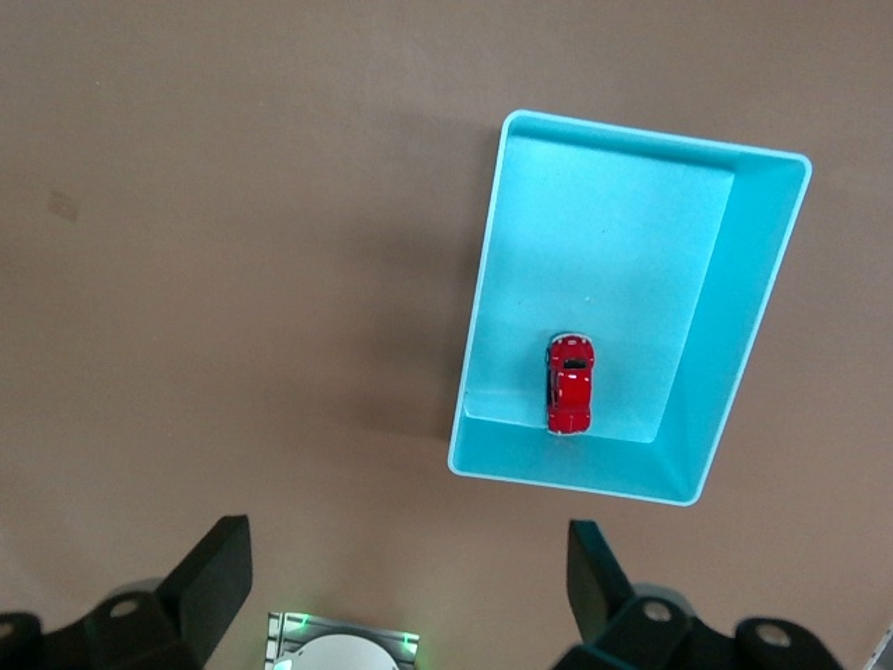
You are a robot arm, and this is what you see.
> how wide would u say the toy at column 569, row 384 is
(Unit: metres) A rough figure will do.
I'd say 0.04 m.
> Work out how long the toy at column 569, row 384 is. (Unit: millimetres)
I'd say 105 mm.
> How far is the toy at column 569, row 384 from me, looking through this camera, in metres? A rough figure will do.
0.54 m, roughly.
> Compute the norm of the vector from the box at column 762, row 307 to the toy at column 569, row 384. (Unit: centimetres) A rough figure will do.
Straight line: 18 cm.
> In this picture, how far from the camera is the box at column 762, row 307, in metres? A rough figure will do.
The camera is 0.43 m from the box at column 762, row 307.
